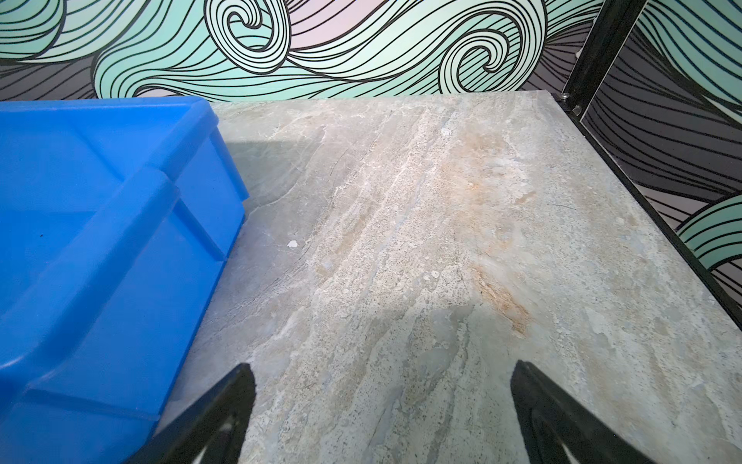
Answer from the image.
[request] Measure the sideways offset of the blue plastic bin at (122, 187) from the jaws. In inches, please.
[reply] left by 4.8 in
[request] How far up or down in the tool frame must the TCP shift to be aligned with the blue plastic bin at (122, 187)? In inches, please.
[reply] up by 1.9 in
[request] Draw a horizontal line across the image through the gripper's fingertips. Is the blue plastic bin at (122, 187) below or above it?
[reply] above
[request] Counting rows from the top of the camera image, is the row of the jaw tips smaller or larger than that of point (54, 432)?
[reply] smaller
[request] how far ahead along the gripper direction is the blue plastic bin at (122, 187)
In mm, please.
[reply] 60 mm
